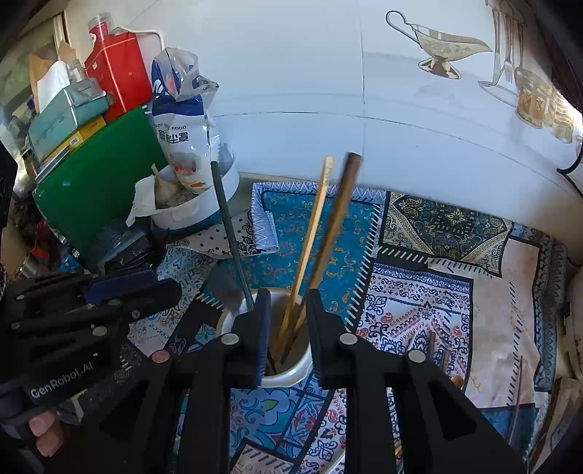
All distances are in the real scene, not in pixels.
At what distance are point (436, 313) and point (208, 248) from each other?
0.352 metres

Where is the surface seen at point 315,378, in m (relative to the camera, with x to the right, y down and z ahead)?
(0.034, 0.158, 0.223)

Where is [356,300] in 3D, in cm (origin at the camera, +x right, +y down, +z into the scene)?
(9.4, 7.8, 27.9)

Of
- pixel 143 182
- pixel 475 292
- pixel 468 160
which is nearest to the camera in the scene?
pixel 468 160

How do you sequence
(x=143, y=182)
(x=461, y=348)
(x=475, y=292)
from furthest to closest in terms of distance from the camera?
(x=143, y=182) → (x=475, y=292) → (x=461, y=348)

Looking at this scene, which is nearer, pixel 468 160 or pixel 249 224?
pixel 468 160

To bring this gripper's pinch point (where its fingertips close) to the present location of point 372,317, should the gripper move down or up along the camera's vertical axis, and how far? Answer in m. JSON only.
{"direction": "down", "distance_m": 0.061}

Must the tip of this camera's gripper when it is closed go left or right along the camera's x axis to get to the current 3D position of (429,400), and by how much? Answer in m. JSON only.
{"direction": "right", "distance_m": 0.043}

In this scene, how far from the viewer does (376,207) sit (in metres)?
0.345

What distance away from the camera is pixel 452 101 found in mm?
179

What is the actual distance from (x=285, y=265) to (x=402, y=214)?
204 millimetres

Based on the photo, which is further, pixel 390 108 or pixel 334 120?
pixel 334 120

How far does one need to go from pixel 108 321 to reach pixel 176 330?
24.2 centimetres

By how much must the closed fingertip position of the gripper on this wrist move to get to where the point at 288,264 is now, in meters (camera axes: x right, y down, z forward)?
(0.004, -0.002, 0.203)

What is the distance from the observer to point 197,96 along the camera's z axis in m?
0.223

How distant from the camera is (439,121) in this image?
0.682 ft

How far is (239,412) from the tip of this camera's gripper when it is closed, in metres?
0.188

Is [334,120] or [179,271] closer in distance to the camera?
[334,120]

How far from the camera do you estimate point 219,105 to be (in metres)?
0.334

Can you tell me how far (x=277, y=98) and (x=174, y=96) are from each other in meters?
0.154

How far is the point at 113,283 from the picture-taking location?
0.112 m

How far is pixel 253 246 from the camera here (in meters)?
0.366

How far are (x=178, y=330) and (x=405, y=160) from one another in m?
0.411

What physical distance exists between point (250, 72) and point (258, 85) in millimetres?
25

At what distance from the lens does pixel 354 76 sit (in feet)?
0.723

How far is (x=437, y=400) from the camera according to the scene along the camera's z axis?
4.8 centimetres

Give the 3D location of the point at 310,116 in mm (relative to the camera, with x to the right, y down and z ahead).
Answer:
(38, -182, 294)
